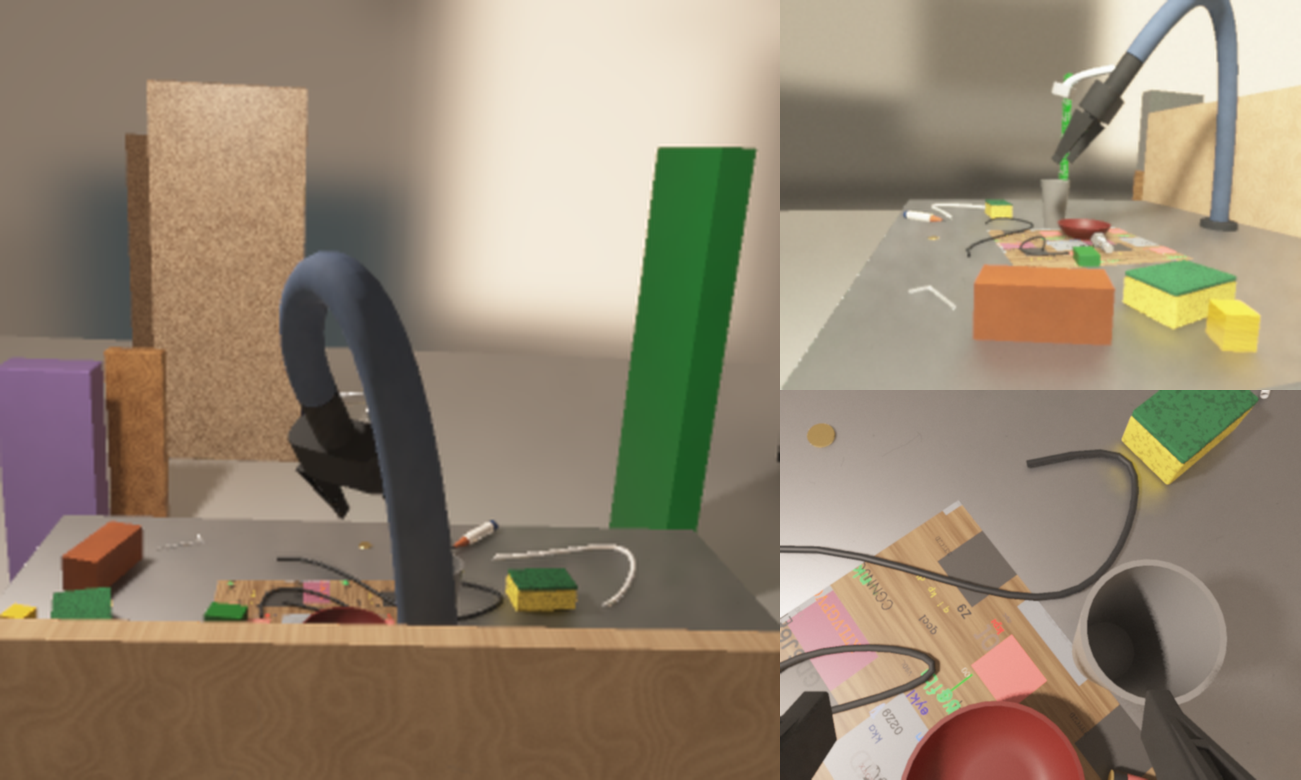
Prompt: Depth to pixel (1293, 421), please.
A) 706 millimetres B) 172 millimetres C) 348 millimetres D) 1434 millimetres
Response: C) 348 millimetres

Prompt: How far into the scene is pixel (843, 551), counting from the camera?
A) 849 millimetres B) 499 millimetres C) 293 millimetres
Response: C) 293 millimetres

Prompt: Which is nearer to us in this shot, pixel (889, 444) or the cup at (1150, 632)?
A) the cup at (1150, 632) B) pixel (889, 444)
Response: A) the cup at (1150, 632)

